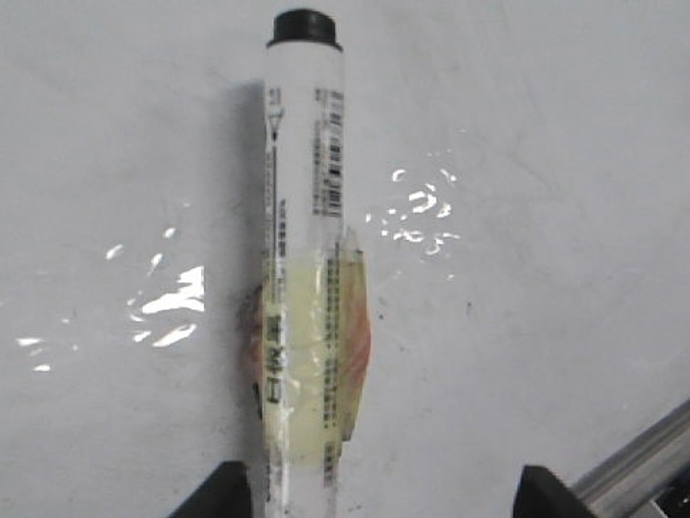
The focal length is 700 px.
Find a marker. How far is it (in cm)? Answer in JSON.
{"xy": [304, 286], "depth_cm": 13.9}
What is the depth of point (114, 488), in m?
0.137
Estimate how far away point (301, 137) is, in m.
0.136
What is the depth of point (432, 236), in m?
0.180
